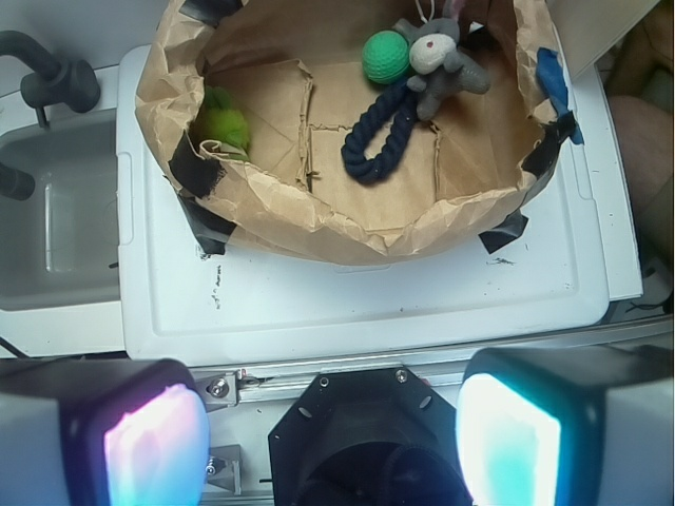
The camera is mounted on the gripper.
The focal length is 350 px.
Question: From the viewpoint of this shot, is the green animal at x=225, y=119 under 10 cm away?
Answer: nope

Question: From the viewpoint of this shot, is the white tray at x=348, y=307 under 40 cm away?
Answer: yep

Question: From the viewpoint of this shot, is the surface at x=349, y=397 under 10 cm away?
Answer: nope

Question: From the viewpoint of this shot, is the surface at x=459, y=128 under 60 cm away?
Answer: yep

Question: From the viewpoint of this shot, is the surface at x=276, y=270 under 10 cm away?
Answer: nope

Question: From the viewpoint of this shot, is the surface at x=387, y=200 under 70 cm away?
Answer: yep

